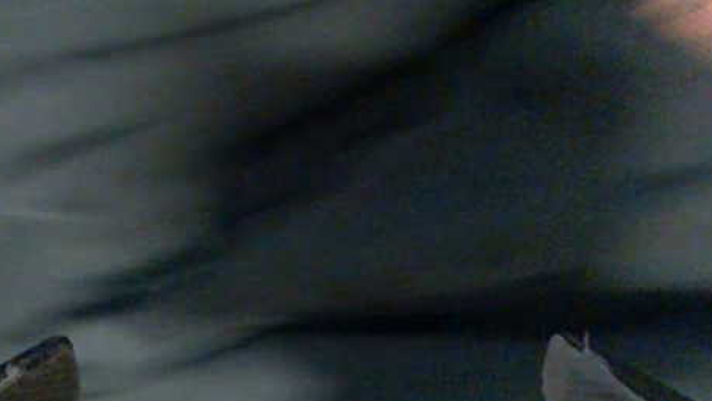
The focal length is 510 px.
Please determine how far apart the spot at pixel (x=60, y=315) and the spot at pixel (x=697, y=35) are. Measure in millimeters. Roughly is fine. Write numbers in words. -> Two hundred five millimetres
Is the spot at pixel (x=60, y=315) at less than 380 millimetres from the camera? -> Yes
Given 90 millimetres, is the spot at pixel (x=136, y=383) nearer the camera than that? -> No
